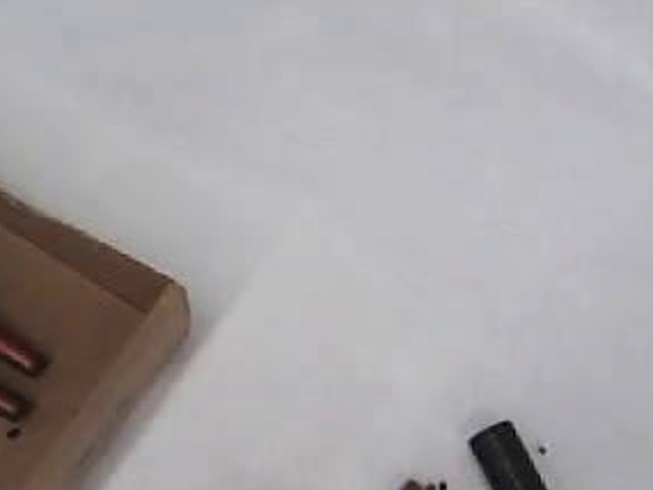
How much distance separates the camera from the surface at column 388, row 161? Round it. Write numbers in words.
Forty-six centimetres
What's the distance to the surface at column 463, row 307 from the camera position? Round it. Write numbers in words.
Forty-four centimetres
Estimate how far the surface at column 463, row 307 lies from the surface at column 333, row 120 in the physical scene. Round it. Write numbers in words.
Nine centimetres
Let me know the depth of the surface at column 269, row 12. Round it. Write numbers in words.
Forty-eight centimetres
I'm wondering how far the surface at column 651, row 200 is from the surface at column 207, row 385. Round it. Write numbers in words.
Twenty centimetres
Report the point-to-point distance between the surface at column 422, row 278 and the surface at column 269, row 12. Round it. Write numbers in words.
Thirteen centimetres
Tell me the distance from the viewpoint to the surface at column 333, row 120. Round it. Write numbers in words.
Forty-six centimetres
